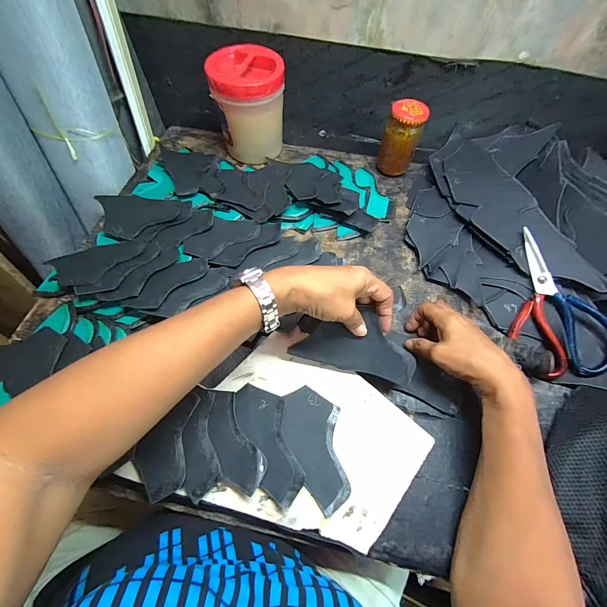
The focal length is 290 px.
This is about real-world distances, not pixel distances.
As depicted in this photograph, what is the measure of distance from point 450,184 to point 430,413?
37.2 centimetres

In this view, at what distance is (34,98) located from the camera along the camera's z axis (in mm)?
406

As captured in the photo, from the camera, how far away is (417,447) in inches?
12.32

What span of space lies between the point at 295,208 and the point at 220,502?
0.41m

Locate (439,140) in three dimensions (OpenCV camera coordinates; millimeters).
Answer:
(262, -314, 554)

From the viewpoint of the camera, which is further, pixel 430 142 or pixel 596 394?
pixel 430 142

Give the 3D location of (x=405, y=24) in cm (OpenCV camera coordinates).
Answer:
(15.6, -42.8, 44.3)

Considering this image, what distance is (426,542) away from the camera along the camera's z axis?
289 mm

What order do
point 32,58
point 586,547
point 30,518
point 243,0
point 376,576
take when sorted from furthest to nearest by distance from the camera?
1. point 243,0
2. point 32,58
3. point 376,576
4. point 586,547
5. point 30,518

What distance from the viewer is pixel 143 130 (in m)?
0.55

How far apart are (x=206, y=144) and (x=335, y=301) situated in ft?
1.64

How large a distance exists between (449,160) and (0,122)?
0.70m

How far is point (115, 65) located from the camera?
478 mm

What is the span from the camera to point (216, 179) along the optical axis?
50.0cm

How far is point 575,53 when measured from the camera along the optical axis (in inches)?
16.63

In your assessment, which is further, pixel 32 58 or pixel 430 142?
pixel 430 142

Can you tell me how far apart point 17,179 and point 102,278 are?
23.4 cm

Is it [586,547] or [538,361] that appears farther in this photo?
[538,361]

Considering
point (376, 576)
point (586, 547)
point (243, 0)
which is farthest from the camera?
point (243, 0)

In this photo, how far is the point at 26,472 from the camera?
15.5 centimetres

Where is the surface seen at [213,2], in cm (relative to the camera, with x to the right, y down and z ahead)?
(-14.8, -49.6, 47.5)

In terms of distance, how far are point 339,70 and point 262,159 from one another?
19.8cm

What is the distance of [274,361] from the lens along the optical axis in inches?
13.90
